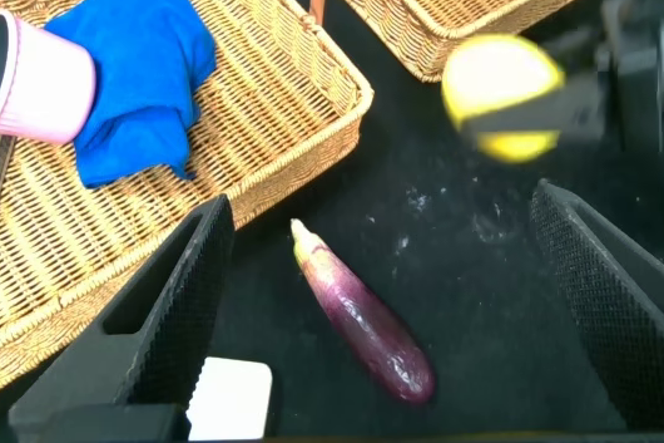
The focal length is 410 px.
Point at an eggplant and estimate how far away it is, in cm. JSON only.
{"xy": [363, 319], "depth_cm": 30.0}
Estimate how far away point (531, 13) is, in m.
0.444
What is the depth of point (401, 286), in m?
0.350
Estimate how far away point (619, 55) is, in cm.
18.3
